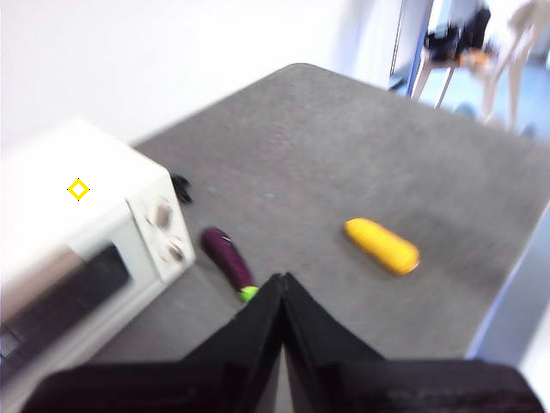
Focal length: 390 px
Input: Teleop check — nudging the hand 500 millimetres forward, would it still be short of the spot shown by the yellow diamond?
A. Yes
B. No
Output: B. No
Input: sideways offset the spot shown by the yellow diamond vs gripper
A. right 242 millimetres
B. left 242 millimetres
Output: B. left 242 millimetres
